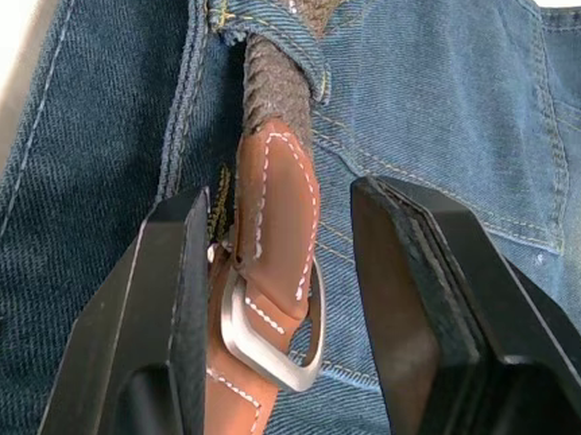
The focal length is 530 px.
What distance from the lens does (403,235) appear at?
7.4cm

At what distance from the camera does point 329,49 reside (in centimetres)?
16.6

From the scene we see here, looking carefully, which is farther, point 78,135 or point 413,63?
point 413,63

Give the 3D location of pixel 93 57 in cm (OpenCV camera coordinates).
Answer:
(-4.3, -3.5, 11.0)

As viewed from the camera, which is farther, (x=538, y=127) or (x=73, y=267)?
(x=538, y=127)

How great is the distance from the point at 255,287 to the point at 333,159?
0.07 meters

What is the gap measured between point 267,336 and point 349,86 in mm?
97

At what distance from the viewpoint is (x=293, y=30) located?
0.413 feet

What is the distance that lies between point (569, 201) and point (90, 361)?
289 mm

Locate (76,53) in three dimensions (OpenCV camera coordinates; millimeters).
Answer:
(-46, -35, 108)

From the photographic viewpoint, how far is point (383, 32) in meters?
0.19

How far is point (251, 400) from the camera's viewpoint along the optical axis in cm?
10.6

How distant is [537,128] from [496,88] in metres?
0.04

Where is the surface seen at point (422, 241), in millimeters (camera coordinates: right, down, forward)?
(17, 3, 73)

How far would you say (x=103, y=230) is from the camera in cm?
10.6

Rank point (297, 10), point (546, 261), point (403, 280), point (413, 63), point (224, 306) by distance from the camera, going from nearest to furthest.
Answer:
point (403, 280) < point (224, 306) < point (297, 10) < point (413, 63) < point (546, 261)

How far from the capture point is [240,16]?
12.0 cm

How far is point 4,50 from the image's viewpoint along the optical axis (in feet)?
0.34

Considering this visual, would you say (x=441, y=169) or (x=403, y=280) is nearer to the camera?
(x=403, y=280)

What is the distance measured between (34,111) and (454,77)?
0.18 m

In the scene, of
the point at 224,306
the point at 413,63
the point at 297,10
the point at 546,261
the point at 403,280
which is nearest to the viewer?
the point at 403,280

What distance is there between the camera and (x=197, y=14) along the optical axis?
11.8 centimetres

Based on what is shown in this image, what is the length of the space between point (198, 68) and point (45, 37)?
0.114 ft
